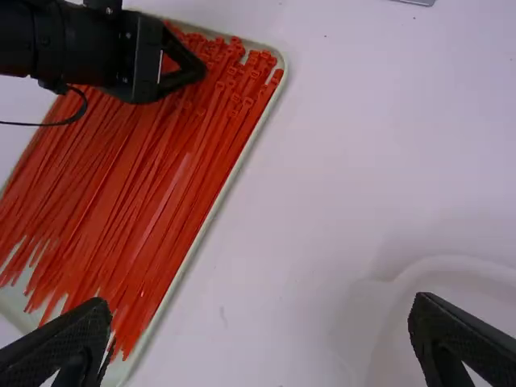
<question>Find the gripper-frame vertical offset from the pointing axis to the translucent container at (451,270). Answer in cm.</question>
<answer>down 6.3 cm</answer>
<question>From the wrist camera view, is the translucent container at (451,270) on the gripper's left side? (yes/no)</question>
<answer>no</answer>
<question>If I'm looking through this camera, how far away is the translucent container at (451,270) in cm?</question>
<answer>~21.0 cm</answer>
